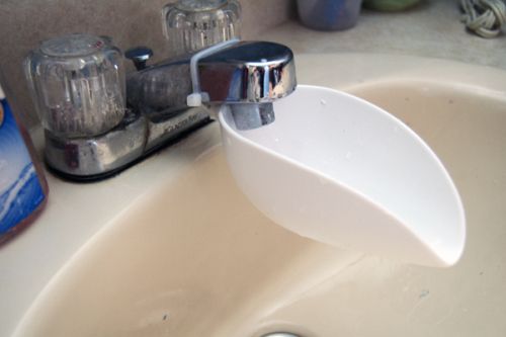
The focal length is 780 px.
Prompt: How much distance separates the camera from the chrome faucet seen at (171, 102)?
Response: About 50.1 centimetres from the camera.

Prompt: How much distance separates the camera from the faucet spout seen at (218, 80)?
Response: About 46.7 centimetres from the camera.

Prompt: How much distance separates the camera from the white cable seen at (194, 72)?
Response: About 47.5 centimetres from the camera.

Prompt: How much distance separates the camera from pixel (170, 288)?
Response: About 54.6 centimetres from the camera.

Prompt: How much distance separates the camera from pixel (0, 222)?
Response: About 45.8 centimetres from the camera.

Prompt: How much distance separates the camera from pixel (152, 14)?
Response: About 60.3 centimetres from the camera.

